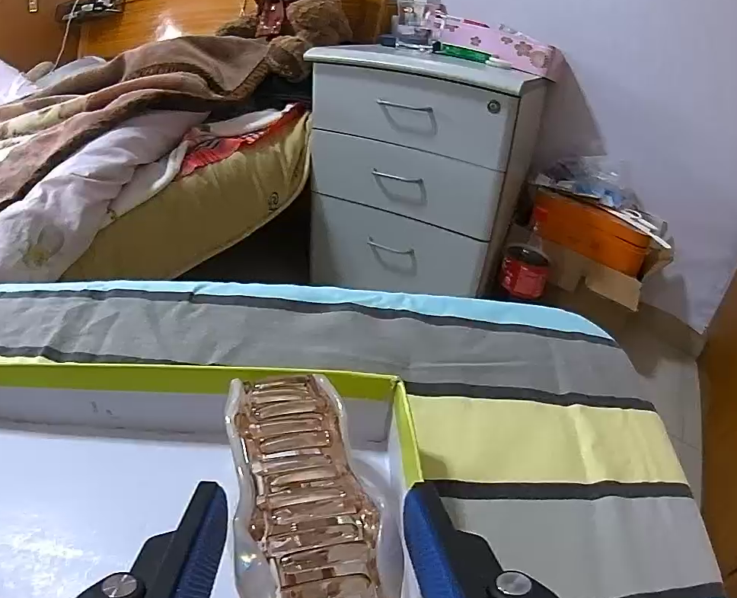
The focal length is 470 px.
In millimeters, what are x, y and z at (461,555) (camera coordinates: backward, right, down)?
(-81, 20, 49)

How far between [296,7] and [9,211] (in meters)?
0.726

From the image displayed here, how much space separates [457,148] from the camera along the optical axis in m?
0.781

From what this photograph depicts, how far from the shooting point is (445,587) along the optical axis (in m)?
0.075

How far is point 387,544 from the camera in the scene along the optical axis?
0.321 ft

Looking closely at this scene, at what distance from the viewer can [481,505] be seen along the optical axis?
158 millimetres

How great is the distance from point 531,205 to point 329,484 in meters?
1.003

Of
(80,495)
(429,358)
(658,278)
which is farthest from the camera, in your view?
(658,278)

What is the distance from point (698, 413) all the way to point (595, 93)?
80.7 cm

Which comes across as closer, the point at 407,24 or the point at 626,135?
the point at 407,24

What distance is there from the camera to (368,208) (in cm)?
92.0

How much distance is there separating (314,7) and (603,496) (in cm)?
102.7

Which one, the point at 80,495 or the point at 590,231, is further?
the point at 590,231

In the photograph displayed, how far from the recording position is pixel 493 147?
0.749 m

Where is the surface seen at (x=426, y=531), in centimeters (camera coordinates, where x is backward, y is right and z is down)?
(-9.1, 1.4, 4.9)

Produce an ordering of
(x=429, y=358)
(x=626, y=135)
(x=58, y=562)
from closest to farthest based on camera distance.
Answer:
(x=58, y=562), (x=429, y=358), (x=626, y=135)

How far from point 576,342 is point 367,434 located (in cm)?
14.6

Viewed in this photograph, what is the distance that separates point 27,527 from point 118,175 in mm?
606

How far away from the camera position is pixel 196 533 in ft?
0.271

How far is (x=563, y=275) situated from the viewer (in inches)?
38.11

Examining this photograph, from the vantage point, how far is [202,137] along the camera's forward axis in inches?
31.24

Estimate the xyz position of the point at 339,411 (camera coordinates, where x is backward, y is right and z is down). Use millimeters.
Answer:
(-130, -8, 32)
